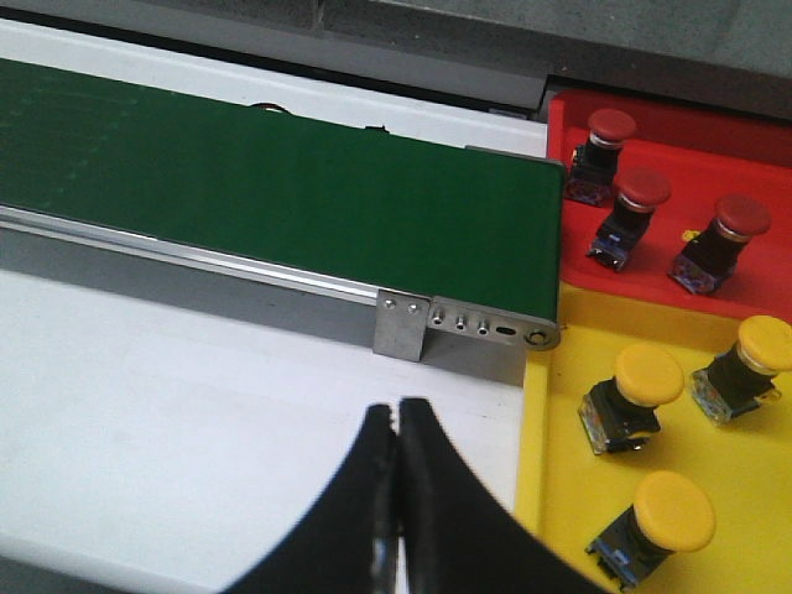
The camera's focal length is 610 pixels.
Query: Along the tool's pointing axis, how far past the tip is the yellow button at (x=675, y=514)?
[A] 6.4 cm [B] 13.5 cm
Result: [B]
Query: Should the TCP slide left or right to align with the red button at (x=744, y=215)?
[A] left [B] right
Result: [B]
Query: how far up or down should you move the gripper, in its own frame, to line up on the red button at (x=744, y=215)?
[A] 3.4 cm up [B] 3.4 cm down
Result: [B]
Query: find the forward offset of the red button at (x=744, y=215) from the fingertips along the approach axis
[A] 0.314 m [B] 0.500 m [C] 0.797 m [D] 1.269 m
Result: [A]
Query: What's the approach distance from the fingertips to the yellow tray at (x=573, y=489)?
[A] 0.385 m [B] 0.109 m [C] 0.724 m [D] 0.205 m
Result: [D]
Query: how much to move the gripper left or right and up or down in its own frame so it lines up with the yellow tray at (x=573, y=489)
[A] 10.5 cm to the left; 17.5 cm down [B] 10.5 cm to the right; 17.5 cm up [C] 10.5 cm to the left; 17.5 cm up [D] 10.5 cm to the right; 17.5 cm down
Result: [D]
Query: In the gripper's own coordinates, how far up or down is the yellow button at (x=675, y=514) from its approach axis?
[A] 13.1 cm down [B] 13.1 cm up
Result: [A]
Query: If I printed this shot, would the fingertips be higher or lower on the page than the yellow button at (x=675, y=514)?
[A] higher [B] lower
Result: [A]
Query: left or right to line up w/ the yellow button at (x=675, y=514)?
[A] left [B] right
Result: [B]
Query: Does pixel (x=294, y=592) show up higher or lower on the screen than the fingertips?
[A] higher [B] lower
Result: [B]
